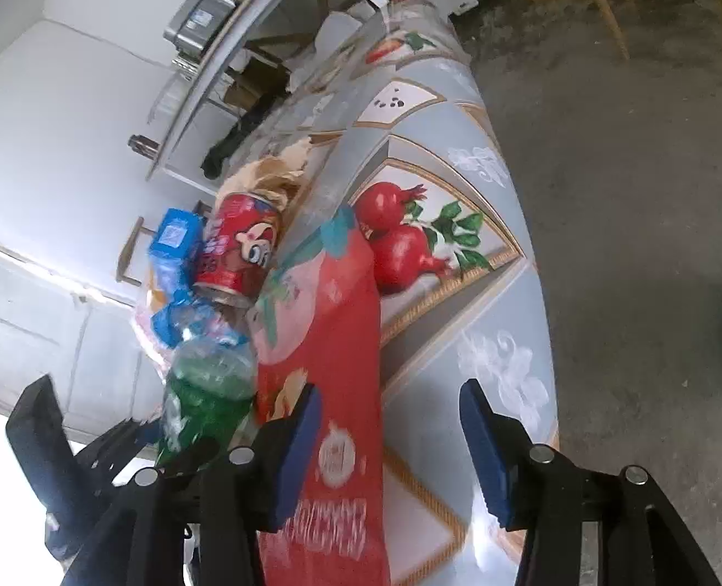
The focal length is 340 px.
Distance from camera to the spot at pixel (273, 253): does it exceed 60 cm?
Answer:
no
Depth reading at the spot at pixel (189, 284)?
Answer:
27.1 cm
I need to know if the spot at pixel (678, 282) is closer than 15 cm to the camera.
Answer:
no
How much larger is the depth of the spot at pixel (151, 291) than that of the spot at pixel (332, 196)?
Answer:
7.7 cm
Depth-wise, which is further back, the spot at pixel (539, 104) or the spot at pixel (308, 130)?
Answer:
the spot at pixel (539, 104)
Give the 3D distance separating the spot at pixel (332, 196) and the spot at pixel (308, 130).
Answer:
20.1 cm
